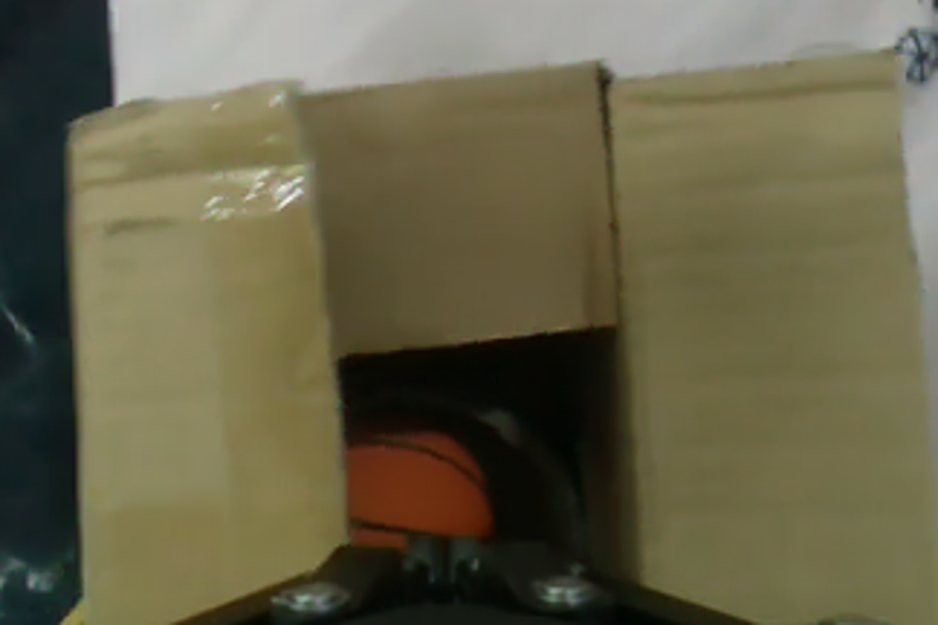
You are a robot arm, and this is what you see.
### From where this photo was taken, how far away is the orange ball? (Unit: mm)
344 mm

